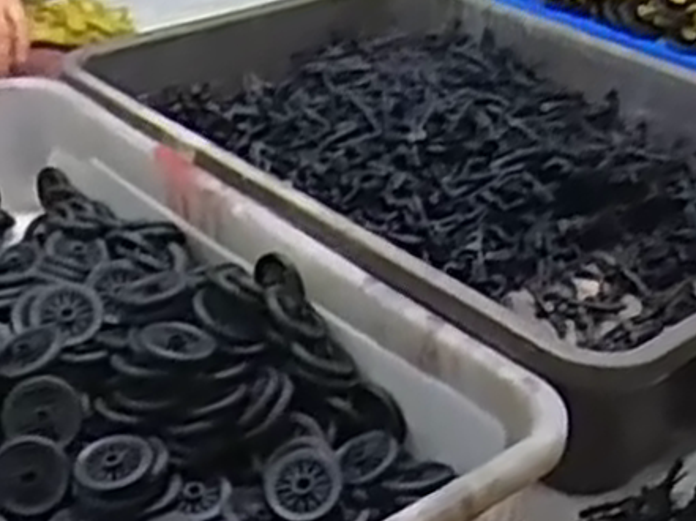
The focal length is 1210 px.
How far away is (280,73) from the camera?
38.61 inches

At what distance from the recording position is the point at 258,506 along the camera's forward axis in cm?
58.9

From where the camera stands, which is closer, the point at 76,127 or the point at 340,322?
the point at 340,322

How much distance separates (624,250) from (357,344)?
26.7 cm

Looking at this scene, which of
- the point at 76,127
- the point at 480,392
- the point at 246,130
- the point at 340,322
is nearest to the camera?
the point at 480,392

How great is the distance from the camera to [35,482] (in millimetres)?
586

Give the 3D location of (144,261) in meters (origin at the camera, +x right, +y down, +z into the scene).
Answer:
(-0.112, 0.001, 0.675)

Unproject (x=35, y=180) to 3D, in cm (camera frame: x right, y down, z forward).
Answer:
(-22.0, -5.6, 87.4)

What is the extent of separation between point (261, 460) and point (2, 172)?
0.360 metres

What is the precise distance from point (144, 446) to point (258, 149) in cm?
34.7

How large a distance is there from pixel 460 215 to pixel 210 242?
17.8cm

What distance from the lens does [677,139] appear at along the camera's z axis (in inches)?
35.03

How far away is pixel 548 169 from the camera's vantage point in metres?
0.839

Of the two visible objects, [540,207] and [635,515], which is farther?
[540,207]

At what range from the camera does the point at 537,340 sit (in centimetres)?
58.6

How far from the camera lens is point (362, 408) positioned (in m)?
0.642

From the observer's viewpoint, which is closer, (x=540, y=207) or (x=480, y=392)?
(x=480, y=392)

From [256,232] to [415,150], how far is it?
17.6 cm

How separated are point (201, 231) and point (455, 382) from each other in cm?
22.2

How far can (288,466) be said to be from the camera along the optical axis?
0.598 meters

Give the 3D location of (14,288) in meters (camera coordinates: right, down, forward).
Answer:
(-0.181, 0.015, 0.672)

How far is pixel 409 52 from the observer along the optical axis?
3.164ft

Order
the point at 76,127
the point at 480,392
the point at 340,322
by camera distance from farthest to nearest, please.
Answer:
the point at 76,127 → the point at 340,322 → the point at 480,392
